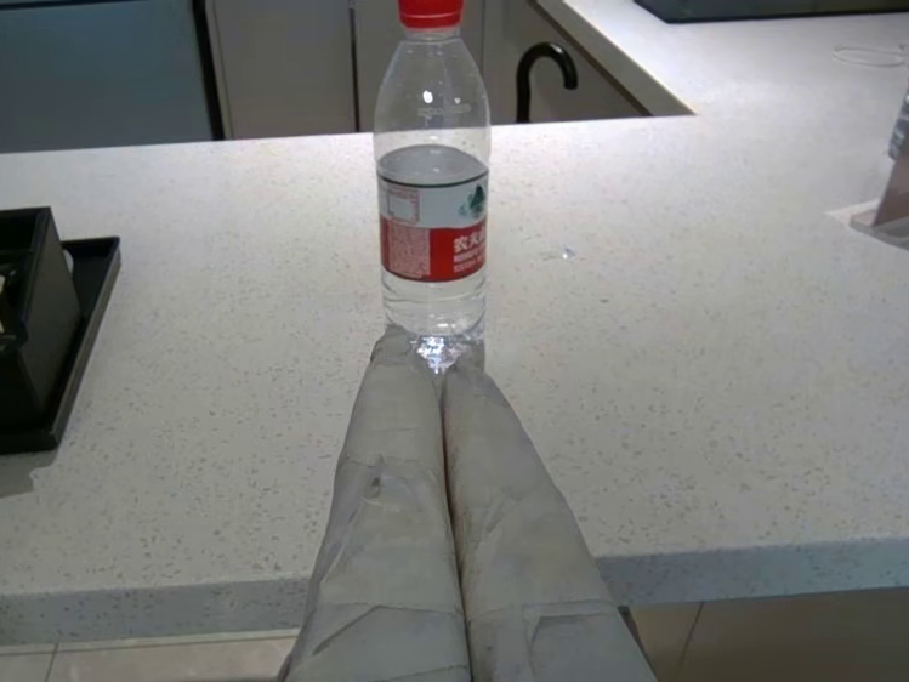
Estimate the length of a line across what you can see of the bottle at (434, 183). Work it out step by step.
True span ≈ 5.8 cm
Edge pixels: (379, 183), (487, 183)
Apparent span = 487 - 379 = 108 px
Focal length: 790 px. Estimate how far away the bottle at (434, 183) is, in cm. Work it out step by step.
Distance = focal length × true span / apparent span = 790 × 5.8 / 108 = 42.4 cm
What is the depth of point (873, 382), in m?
0.459
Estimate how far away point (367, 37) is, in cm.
188.6
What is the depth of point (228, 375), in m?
0.491
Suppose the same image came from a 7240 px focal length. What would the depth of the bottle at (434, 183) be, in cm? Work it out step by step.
Distance = focal length × true span / apparent span = 7240 × 5.8 / 108 = 388.8 cm
